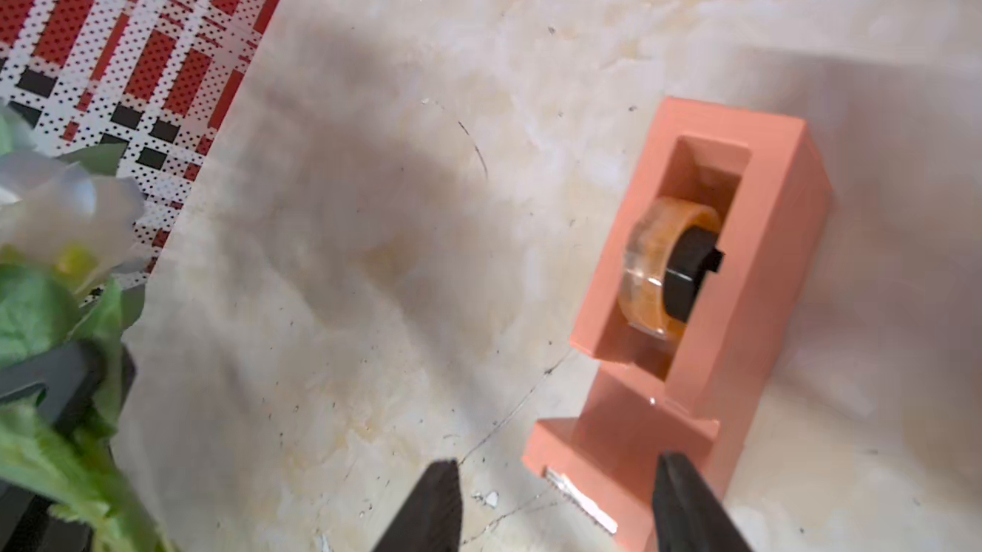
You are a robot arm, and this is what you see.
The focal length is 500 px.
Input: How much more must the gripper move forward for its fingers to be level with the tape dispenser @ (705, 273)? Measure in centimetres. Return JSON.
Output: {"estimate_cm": 5.3}
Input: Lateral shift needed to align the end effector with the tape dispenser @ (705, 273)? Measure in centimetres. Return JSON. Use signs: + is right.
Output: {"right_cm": 4.1}
